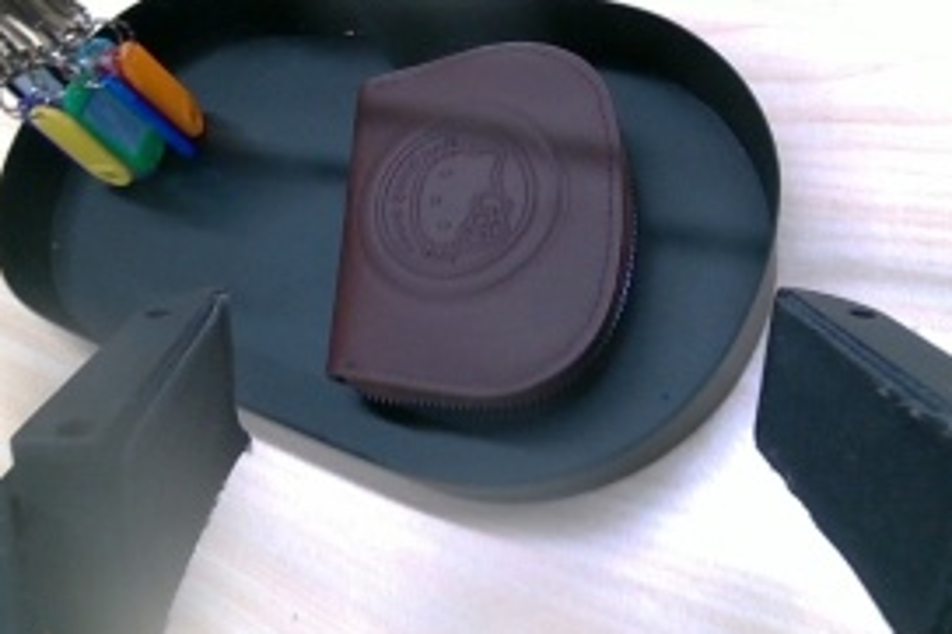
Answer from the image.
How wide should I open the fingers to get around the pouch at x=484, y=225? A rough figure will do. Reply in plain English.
Close to 3 in.

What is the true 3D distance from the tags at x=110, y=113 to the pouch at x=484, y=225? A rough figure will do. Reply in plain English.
They're about 6 in apart.

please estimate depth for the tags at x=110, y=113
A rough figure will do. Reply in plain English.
Looks like 11 in.

